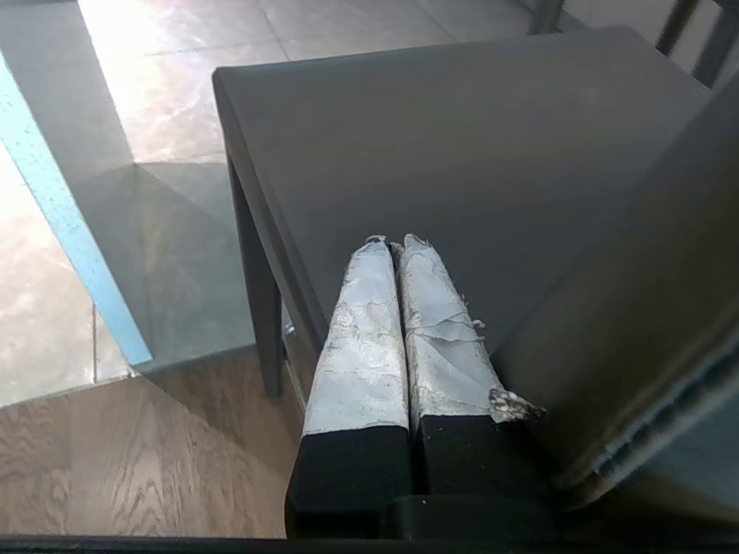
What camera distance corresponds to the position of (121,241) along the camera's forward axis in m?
0.842

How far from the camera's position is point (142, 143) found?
1318 millimetres

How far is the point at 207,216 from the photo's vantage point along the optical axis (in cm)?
114.8

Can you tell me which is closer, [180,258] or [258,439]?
[258,439]

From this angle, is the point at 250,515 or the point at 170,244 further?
the point at 170,244

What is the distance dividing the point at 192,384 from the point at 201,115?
886 millimetres

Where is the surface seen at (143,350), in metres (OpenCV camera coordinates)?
(-0.397, 0.129, 0.858)

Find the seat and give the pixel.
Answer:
(471, 139)

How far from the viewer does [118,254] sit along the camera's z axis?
800 mm

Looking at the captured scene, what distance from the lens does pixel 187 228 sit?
112.0cm

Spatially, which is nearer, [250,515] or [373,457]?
[373,457]

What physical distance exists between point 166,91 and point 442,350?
1.640m

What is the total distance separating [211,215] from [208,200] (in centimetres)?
5.6

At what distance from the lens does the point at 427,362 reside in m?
0.096

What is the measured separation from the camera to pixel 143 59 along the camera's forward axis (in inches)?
63.82

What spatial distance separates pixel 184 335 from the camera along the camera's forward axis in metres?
0.929

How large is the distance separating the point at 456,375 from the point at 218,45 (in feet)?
6.259

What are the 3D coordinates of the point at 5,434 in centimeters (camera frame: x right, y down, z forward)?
(-59.4, 25.7, 77.7)
